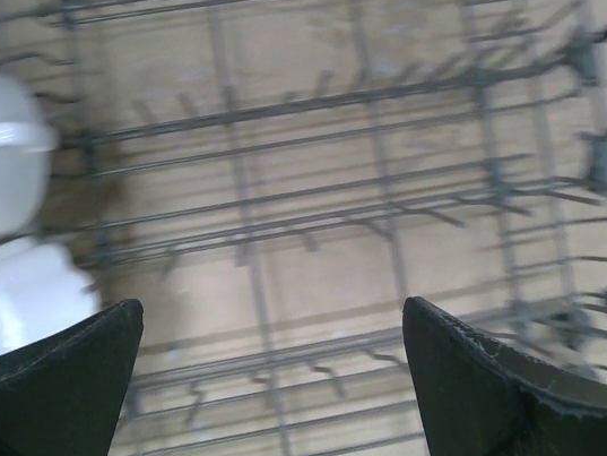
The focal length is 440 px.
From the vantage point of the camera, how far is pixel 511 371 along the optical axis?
84 mm

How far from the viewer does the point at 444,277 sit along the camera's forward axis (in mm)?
376

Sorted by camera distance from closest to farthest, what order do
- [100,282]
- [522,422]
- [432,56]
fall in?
1. [522,422]
2. [100,282]
3. [432,56]

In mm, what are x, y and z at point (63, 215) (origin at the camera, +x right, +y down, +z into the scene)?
(-197, -10, 355)

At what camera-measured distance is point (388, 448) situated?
366 mm

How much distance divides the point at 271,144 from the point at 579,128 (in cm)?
27.3

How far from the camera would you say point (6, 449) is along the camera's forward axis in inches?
3.02

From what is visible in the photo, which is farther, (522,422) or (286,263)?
(286,263)

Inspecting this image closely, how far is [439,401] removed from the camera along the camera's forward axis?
112 millimetres

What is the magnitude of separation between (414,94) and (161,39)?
220mm

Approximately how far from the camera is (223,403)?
14.07 inches

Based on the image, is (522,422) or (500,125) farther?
(500,125)

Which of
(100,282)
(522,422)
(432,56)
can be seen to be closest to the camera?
(522,422)

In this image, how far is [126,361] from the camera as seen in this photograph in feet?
0.432

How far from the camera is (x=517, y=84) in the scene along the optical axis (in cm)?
38.9

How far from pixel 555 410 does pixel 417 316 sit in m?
0.069

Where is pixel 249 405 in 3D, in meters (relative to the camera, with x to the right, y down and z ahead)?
(-0.045, 0.146, 0.359)

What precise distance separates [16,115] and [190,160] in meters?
0.134

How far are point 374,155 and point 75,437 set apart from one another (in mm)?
319

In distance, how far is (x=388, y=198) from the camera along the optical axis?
14.80 inches

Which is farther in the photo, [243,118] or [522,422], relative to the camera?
[243,118]

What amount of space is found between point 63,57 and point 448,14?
13.04 inches

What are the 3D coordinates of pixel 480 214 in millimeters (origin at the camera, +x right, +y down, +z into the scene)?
(153, -12, 381)
